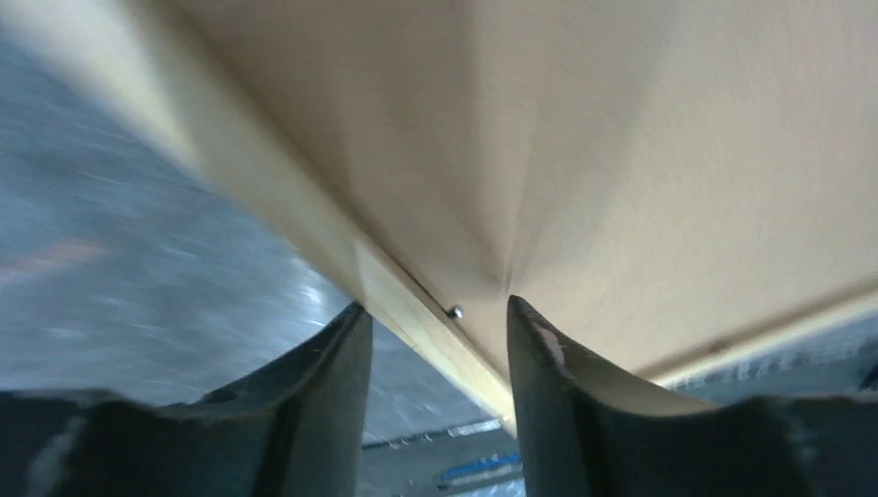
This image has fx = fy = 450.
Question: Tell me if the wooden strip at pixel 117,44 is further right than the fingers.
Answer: No.

